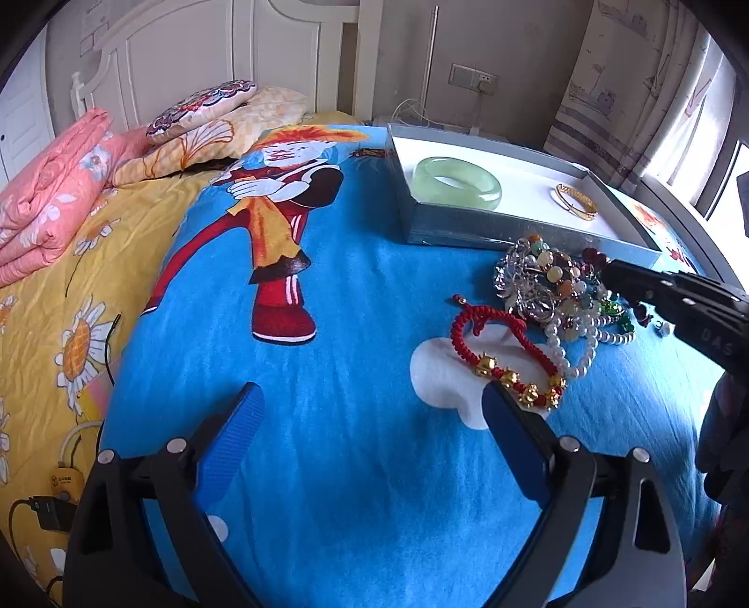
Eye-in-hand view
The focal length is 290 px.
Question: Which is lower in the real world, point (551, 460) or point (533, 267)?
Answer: point (533, 267)

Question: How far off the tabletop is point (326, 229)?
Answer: 0.0 centimeters

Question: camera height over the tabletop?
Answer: 12.0 centimeters

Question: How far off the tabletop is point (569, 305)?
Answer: 1.8 centimeters

